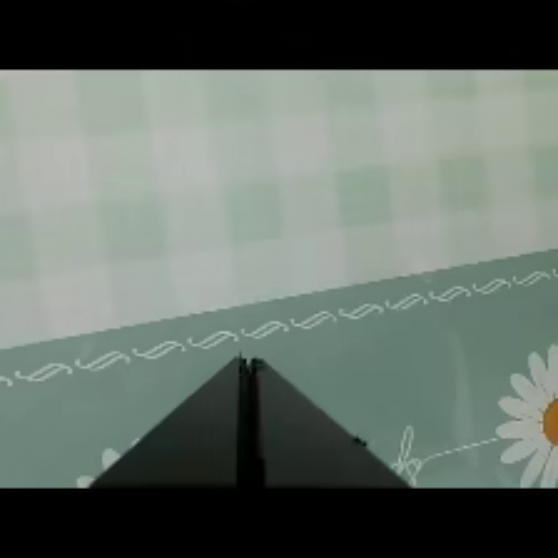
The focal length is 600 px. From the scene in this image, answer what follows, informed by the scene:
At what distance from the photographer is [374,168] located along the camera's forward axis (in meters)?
0.411

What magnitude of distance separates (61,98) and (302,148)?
0.503 feet

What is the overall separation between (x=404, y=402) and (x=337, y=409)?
0.051m

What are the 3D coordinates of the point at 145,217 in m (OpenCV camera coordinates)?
(-0.071, -0.044, 0.371)

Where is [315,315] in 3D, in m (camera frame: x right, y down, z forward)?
(0.037, 0.018, 0.404)

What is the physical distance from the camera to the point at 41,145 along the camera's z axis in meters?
0.353

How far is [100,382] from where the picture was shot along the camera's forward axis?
369 mm

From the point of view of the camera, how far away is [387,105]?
41.1cm

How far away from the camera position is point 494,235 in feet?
1.439

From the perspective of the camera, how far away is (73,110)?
0.356 meters

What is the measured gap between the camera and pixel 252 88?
0.385 m

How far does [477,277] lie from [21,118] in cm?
32.3

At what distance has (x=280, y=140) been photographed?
1.285 ft

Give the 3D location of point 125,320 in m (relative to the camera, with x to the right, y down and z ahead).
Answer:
(-0.083, 0.019, 0.371)

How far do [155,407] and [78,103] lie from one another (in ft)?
0.629

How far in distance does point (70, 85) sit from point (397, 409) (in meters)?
0.301

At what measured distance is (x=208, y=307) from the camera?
384 mm

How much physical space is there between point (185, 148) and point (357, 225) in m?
0.126
